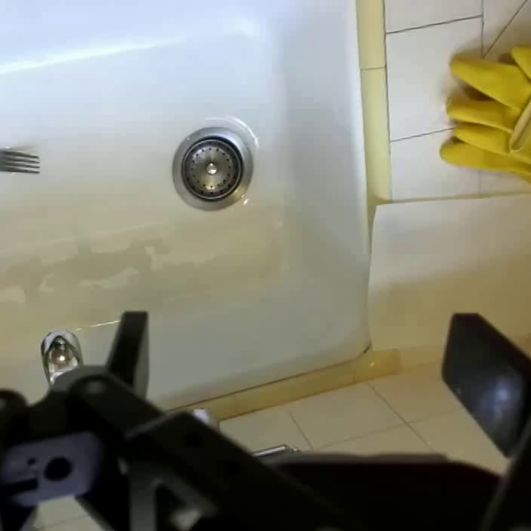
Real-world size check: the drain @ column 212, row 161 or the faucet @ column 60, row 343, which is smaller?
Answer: The faucet
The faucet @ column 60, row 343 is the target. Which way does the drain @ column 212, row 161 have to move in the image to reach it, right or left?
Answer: Left
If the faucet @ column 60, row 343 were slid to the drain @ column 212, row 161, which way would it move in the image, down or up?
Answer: Up
